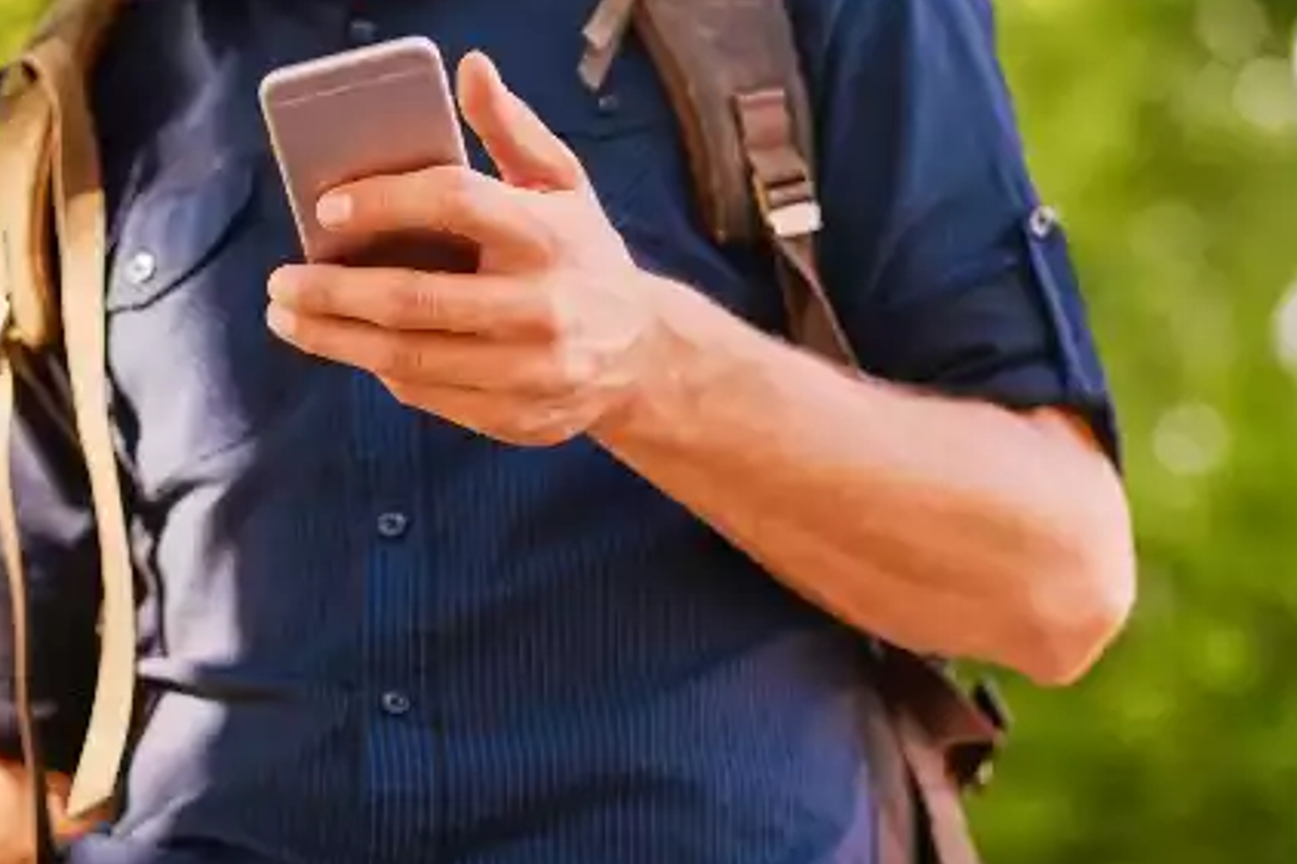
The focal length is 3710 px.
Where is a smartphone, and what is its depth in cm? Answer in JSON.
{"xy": [367, 142], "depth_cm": 139.1}
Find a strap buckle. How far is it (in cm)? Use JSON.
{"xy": [779, 164], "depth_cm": 156.2}
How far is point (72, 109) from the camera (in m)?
1.710
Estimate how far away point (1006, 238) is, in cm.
157.2
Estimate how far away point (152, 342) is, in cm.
165.8
